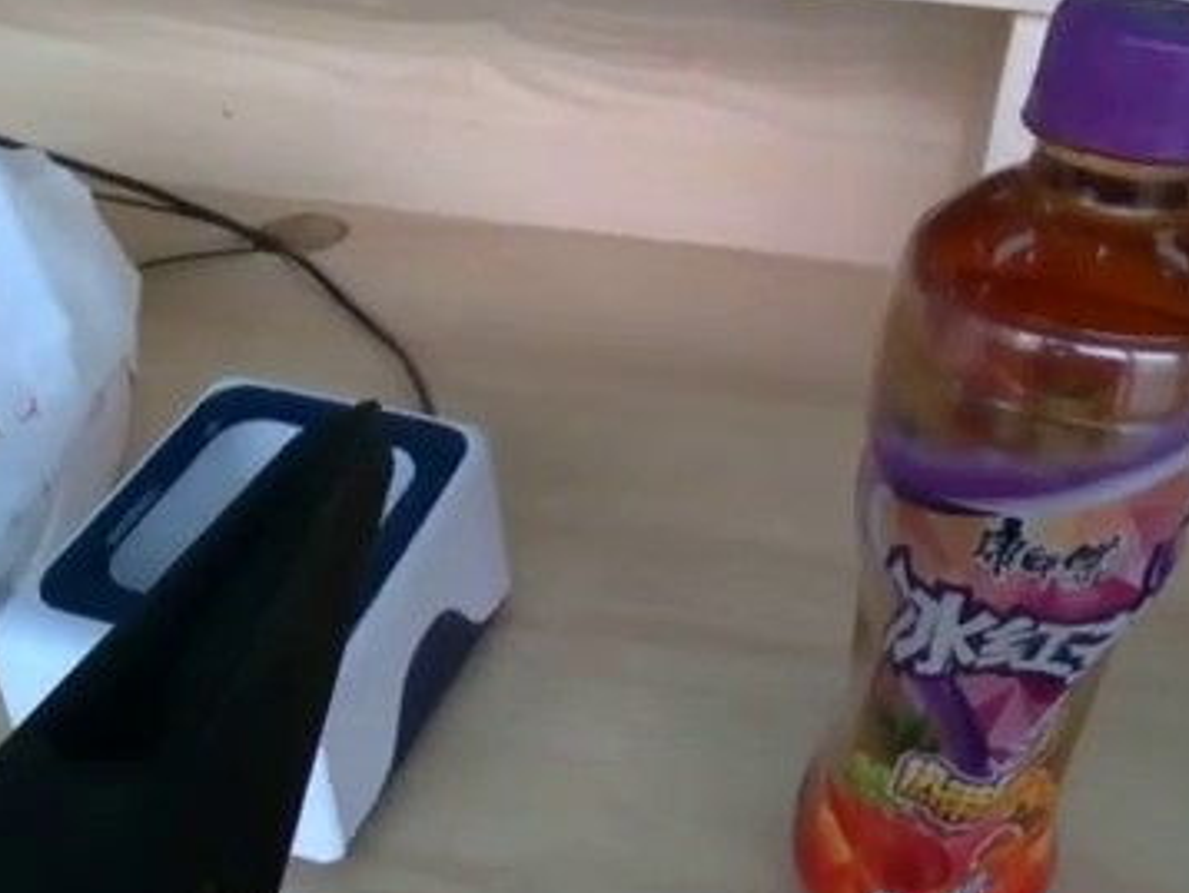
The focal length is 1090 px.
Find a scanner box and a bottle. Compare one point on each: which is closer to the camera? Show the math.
Scanner box: pixel (436, 599), depth ≈ 31.1 cm
Bottle: pixel (1077, 317), depth ≈ 16.1 cm
Comparison: 16.1 < 31.1
Answer: bottle
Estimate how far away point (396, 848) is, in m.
0.299
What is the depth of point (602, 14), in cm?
52.8
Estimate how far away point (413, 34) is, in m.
0.551
